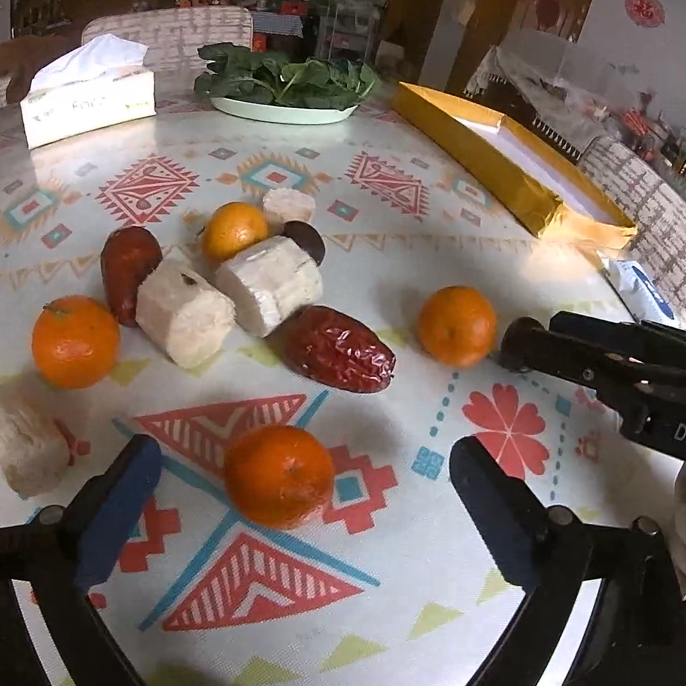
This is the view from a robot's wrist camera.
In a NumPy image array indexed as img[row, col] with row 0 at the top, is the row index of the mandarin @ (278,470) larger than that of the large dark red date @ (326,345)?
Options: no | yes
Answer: yes
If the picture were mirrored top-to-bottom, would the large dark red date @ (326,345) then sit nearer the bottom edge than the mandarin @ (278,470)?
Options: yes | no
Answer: yes
